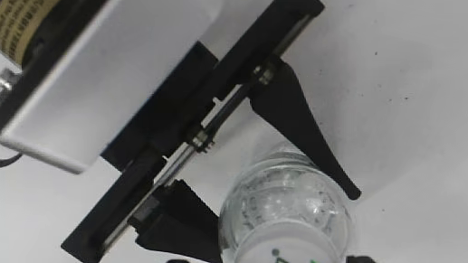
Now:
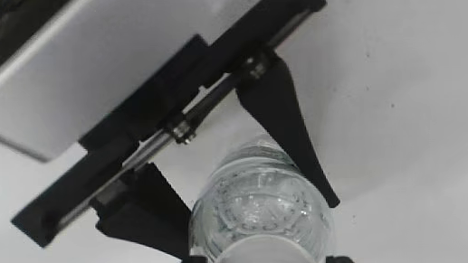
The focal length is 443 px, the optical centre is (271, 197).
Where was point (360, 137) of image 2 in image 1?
[378, 132]
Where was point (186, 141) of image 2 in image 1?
[206, 149]
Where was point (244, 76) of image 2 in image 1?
[253, 83]
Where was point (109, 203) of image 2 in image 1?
[146, 219]
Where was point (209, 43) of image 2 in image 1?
[219, 58]
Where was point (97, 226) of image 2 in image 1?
[136, 241]
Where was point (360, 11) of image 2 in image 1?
[361, 12]
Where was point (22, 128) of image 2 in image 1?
[57, 143]
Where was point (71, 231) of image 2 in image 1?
[117, 258]
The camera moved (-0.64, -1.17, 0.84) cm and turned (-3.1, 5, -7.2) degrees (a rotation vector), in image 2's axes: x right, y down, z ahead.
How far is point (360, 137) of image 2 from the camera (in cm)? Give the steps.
Match in image 1: (378, 132)
Lens distortion: small
Corrected for the turn = (378, 132) rotated by (3.1, -5, 7.2) degrees = (347, 120)
Parallax in y = 120 - 137 = -17 px
Pixels from centre = 120 - 197 = -77 px
Depth = (focal length * move down - pixels from centre * move ahead) / parallax = (443 * (-1.17) - (-77) * 0.84) / (-17) = (-518.31 - (-64.68)) / (-17) = -453.63 / (-17) = 26.7 cm
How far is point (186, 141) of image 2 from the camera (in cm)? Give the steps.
Match in image 1: (206, 149)
Lens distortion: small
Corrected for the turn = (206, 149) rotated by (3.1, -5, 7.2) degrees = (174, 113)
Parallax in y = 113 - 141 = -28 px
Pixels from centre = 113 - 197 = -84 px
Depth = (focal length * move down - pixels from centre * move ahead) / parallax = (443 * (-1.17) - (-84) * 0.84) / (-28) = (-518.31 - (-70.56)) / (-28) = -447.75 / (-28) = 16.0 cm
